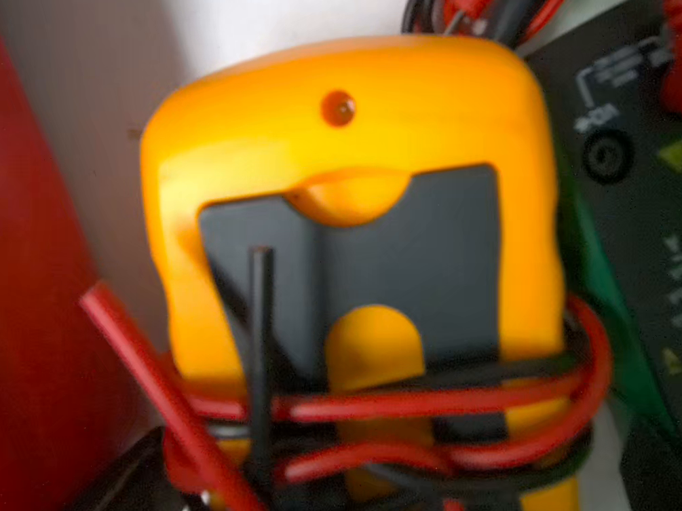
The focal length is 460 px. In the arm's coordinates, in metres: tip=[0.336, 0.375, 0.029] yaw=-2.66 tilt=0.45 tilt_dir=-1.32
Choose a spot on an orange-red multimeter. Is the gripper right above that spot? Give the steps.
Orange-red multimeter: at (365, 157)
Spot straight below the gripper: (403, 449)
Gap right in the picture: about -0.009 m
Gap up in the picture: about 0.056 m
Picture right, in the arm's axes = (cos(yaw), sin(yaw)) = (cos(-2.66), sin(-2.66)) = (-0.886, -0.463)
Picture up, in the arm's axes = (-sin(yaw), cos(yaw)) = (0.463, -0.886)
Move = gap right * picture right + gap up * picture up = -0.009 * (-0.886, -0.463) + 0.056 * (0.463, -0.886) = (0.034, -0.045) m
Goal = tip + move = (0.336, 0.375) + (0.034, -0.045) = (0.370, 0.330) m
Length of the move = sqrt(0.034^2 + (-0.045)^2) = 0.056 m
Lined up (within 0.02 m)? 0.056 >= 0.02, so no
